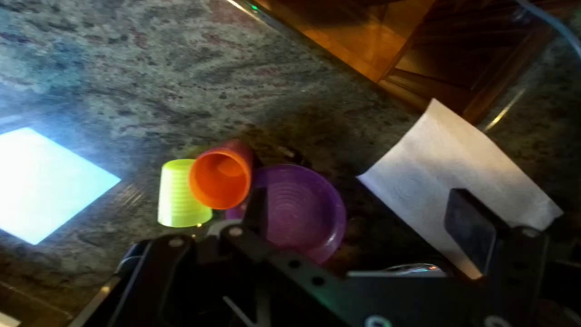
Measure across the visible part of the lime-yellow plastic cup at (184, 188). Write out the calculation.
Physical size ≈ 9.8 cm
Edge pixels: (184, 159), (184, 226)
Size in pixels = 226 − 159 = 67 px
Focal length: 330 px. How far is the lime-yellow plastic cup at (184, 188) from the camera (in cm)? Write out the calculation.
Depth = focal length × physical size / size in pixels = 330 × 9.8 / 67 = 48.3 cm
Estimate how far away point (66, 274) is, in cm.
60.2
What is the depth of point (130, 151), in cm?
51.4
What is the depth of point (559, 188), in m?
0.508
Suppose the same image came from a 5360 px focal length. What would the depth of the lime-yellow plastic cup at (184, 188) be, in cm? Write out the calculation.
Depth = focal length × physical size / size in pixels = 5360 × 9.8 / 67 = 784.0 cm
